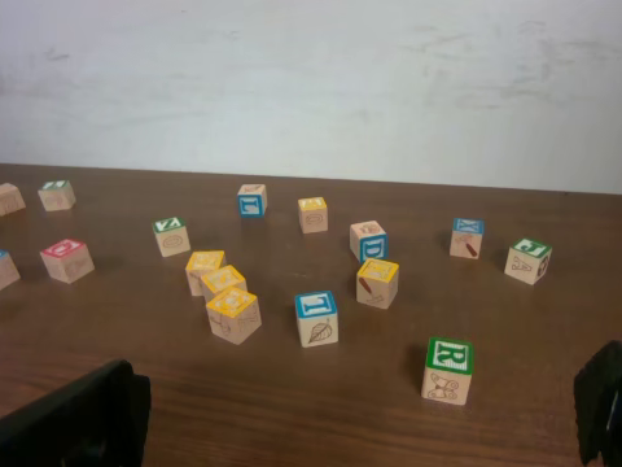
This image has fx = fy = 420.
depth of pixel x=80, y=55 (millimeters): 649
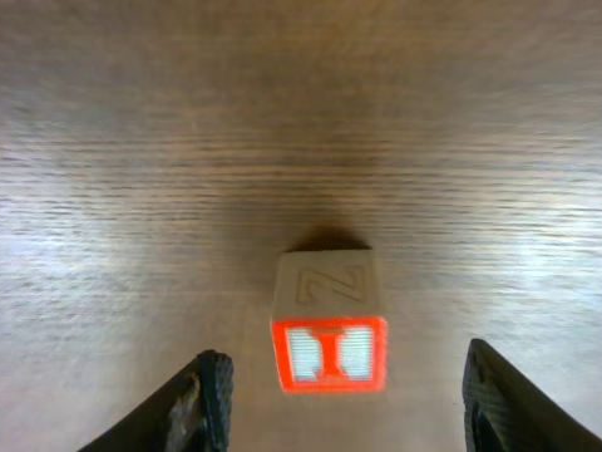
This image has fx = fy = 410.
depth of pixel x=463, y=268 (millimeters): 131
